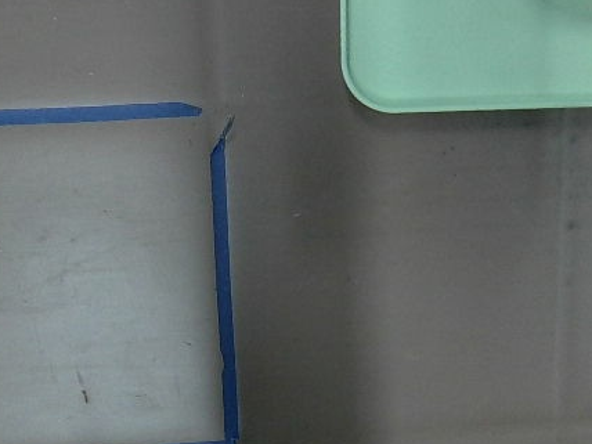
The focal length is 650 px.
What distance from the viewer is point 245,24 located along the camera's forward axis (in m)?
0.430

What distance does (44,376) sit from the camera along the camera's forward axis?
44.1 centimetres

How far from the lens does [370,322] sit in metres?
0.461

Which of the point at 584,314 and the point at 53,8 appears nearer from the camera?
the point at 53,8

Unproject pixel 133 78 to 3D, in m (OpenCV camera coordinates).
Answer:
(-0.107, -0.094, 0.426)

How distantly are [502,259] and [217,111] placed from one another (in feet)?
0.736

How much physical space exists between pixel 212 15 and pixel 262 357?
0.234 meters

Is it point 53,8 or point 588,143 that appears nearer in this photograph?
point 53,8

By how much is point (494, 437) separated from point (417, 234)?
0.543 feet

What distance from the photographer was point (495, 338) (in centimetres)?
47.2

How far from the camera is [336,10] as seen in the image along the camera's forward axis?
1.427 feet

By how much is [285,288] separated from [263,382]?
0.232 ft

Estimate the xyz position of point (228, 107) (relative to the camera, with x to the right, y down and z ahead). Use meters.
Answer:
(-0.045, -0.076, 0.435)

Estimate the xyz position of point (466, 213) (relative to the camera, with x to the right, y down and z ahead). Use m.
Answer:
(0.119, -0.005, 0.459)

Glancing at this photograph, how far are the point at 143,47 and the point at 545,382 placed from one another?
14.56 inches

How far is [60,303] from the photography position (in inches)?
17.18

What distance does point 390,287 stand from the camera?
460mm

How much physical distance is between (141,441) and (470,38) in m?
0.361

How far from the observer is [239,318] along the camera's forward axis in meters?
0.451

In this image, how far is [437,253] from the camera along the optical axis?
1.511 feet
